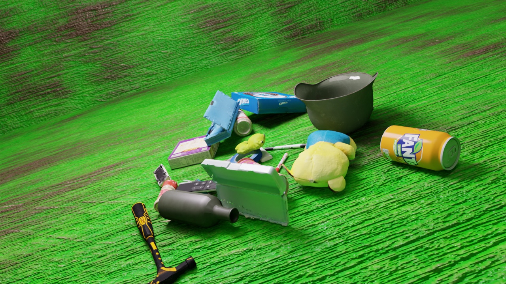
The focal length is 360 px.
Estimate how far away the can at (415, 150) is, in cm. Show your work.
Edges: (380, 141), (460, 154)
Physical span ≈ 17.0 cm
Span in pixels = sqrt((460 - 380)^2 + (154 - 141)^2) = 81 px
Distance = focal length * physical span / span in pixels = 360 * 17.0 / 81 = 75.6 cm
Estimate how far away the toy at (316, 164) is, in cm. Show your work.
Edges: (285, 167), (345, 186)
Physical span ≈ 14.8 cm
Span in pixels = sqrt((345 - 285)^2 + (186 - 167)^2) = 63 px
Distance = focal length * physical span / span in pixels = 360 * 14.8 / 63 = 84.6 cm
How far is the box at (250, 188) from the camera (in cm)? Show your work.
Edges: (205, 170), (287, 180)
Physical span ≈ 17.3 cm
Span in pixels = sqrt((287 - 205)^2 + (180 - 170)^2) = 83 px
Distance = focal length * physical span / span in pixels = 360 * 17.3 / 83 = 75.0 cm
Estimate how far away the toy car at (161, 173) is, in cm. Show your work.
Edges: (161, 163), (169, 179)
Physical span ≈ 5.2 cm
Span in pixels = sqrt((169 - 161)^2 + (179 - 163)^2) = 18 px
Distance = focal length * physical span / span in pixels = 360 * 5.2 / 18 = 104.0 cm
